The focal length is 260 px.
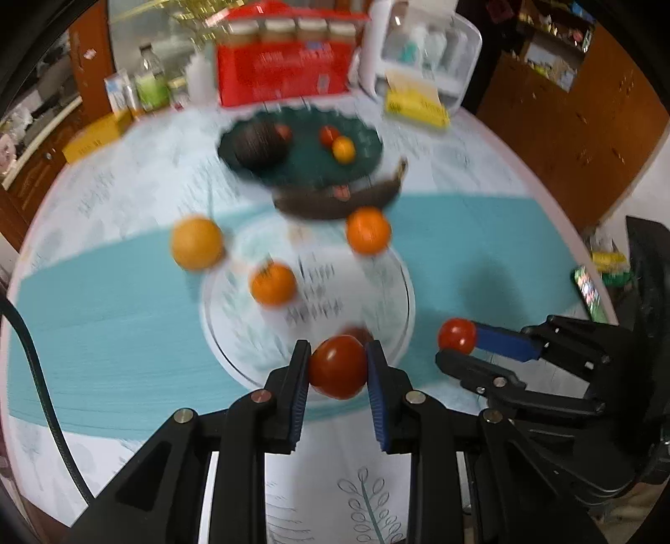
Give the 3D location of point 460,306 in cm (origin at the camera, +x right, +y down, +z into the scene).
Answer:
(13.3, 2.4, 24.6)

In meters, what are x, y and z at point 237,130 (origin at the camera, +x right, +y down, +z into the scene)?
(-0.148, -0.237, 0.328)

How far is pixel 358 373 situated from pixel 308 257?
0.16 meters

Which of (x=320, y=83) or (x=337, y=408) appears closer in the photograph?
(x=337, y=408)

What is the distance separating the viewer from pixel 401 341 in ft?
0.72

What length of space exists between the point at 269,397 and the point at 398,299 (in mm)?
187

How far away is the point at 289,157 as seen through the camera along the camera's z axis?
0.32 meters

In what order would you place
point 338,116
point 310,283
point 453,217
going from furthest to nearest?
point 338,116 → point 453,217 → point 310,283

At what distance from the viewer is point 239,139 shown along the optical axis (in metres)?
0.26

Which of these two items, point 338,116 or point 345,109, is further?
point 345,109

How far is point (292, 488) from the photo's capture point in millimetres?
150

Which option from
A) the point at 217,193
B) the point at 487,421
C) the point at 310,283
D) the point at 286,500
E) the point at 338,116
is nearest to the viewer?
the point at 487,421

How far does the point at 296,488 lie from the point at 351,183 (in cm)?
33.4

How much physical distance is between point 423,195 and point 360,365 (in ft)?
0.95

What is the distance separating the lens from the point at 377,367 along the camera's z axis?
0.09 metres

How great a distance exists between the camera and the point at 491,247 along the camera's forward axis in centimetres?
29.5

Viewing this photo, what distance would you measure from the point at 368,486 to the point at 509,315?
234mm

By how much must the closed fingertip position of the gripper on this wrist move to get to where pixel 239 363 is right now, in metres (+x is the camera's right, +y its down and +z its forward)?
(-0.077, 0.031, 0.064)

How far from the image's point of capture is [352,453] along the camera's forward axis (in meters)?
0.17

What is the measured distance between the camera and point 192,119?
386mm

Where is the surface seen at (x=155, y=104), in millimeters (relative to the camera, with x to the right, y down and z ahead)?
(-414, -417, 377)

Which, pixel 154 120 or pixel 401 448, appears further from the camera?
pixel 154 120

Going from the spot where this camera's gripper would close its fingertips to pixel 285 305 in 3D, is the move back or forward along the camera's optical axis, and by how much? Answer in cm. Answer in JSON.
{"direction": "forward", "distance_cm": 9.4}

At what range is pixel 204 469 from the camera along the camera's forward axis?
0.181ft

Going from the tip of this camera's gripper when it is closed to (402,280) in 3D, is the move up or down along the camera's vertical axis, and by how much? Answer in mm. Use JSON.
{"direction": "up", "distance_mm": 37}

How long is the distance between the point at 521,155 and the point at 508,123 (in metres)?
0.28

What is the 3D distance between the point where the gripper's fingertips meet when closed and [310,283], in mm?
115
